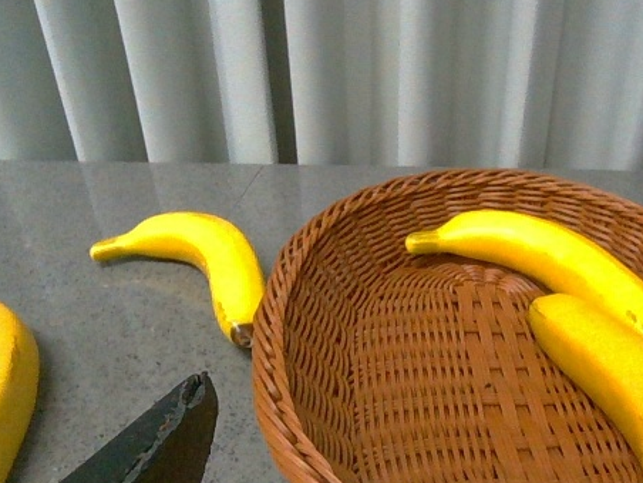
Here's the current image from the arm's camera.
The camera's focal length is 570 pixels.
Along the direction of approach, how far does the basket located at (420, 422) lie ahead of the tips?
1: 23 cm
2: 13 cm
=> 2
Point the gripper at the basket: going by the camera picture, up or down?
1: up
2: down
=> 2
